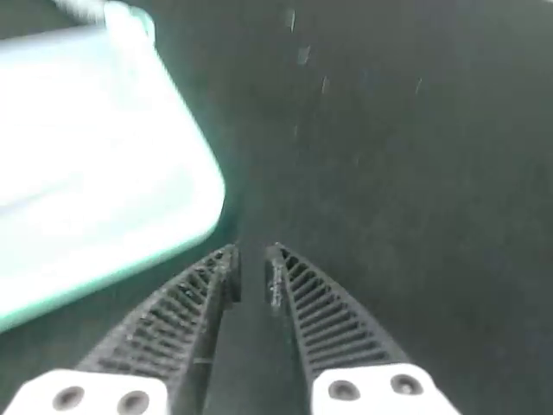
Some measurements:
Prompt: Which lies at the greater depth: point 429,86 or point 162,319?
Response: Point 429,86.

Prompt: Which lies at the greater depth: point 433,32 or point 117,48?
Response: Point 433,32.

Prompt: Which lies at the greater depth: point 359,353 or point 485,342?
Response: Point 485,342.

